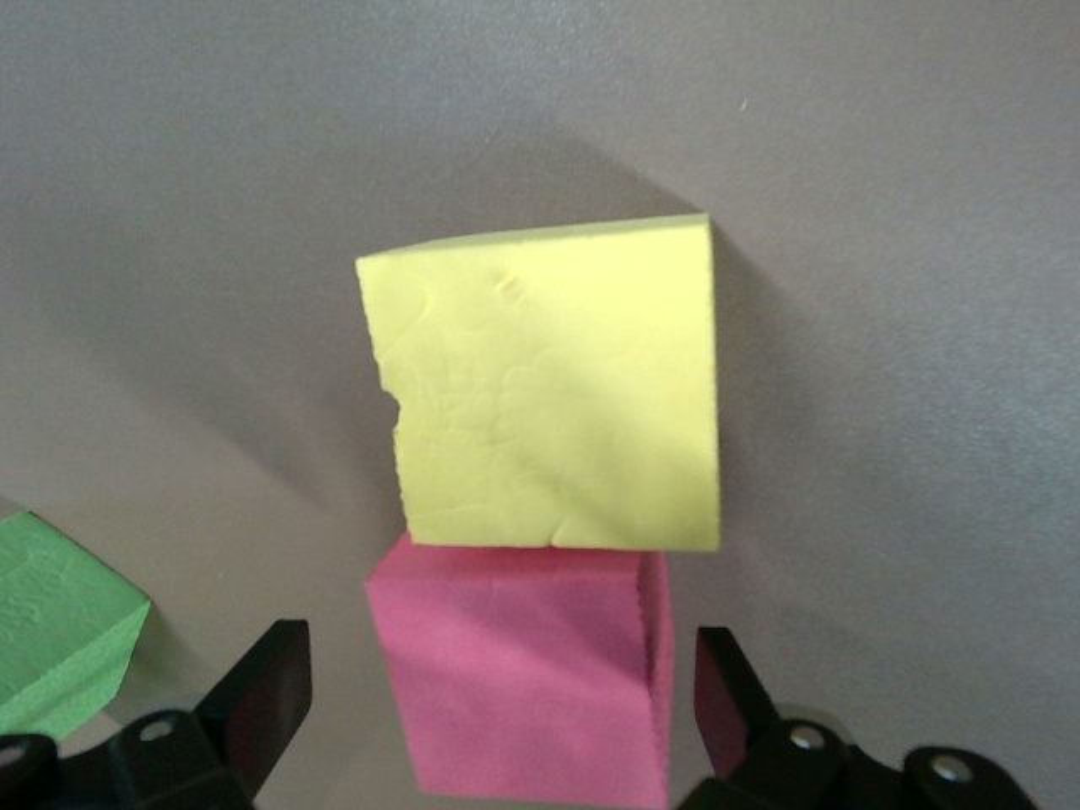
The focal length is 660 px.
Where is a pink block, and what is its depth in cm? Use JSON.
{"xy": [530, 657], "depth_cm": 13.6}
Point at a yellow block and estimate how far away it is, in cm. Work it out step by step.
Location: (545, 358)
Edges: (394, 396), (714, 382)
Size in pixels = sqrt((714 - 394)**2 + (396 - 382)**2) = 320 px
Actual size ~ 5.9 cm
Depth = focal length * actual size / size in pixels = 660 * 5.9 / 320 = 12.2 cm
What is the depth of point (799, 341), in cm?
16.1
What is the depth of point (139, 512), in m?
0.231
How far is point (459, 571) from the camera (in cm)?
13.8
